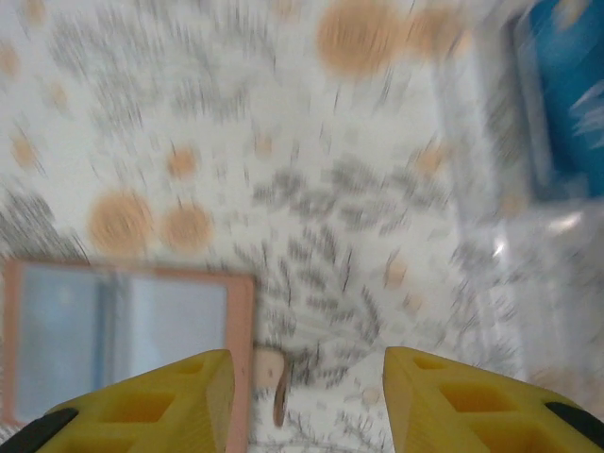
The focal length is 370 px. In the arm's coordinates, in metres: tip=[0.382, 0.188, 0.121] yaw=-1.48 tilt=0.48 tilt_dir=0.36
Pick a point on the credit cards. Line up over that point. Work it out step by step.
Credit cards: at (566, 85)
Going straight down, the gripper lands at: (334, 295)
Error right in the picture ~ 0.096 m
Error up in the picture ~ 0.091 m
Picture right, in the arm's axes = (cos(yaw), sin(yaw)) = (cos(-1.48), sin(-1.48)) = (0.091, -0.996)
Picture up, in the arm's axes = (-sin(yaw), cos(yaw)) = (0.996, 0.091)
Move = error right * picture right + error up * picture up = 0.096 * (0.091, -0.996) + 0.091 * (0.996, 0.091) = (0.099, -0.087) m
New position = tip + move = (0.382, 0.188) + (0.099, -0.087) = (0.481, 0.101) m
Distance to move = sqrt(0.099**2 + (-0.087)**2) = 0.132 m
Already lined up (within 0.02 m)? 0.132 >= 0.02, so no
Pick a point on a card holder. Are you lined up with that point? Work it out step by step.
Card holder: at (123, 340)
Going straight down, the gripper lands at: (334, 295)
Error right in the picture ~ -0.123 m
Error up in the picture ~ -0.026 m
Picture right, in the arm's axes = (cos(yaw), sin(yaw)) = (cos(-1.48), sin(-1.48)) = (0.091, -0.996)
Picture up, in the arm's axes = (-sin(yaw), cos(yaw)) = (0.996, 0.091)
Move = error right * picture right + error up * picture up = -0.123 * (0.091, -0.996) + (-0.026) * (0.996, 0.091) = (-0.037, 0.120) m
New position = tip + move = (0.382, 0.188) + (-0.037, 0.120) = (0.345, 0.308) m
Distance to move = sqrt((-0.037)**2 + 0.120**2) = 0.126 m
Lined up (within 0.02 m)? 0.126 >= 0.02, so no
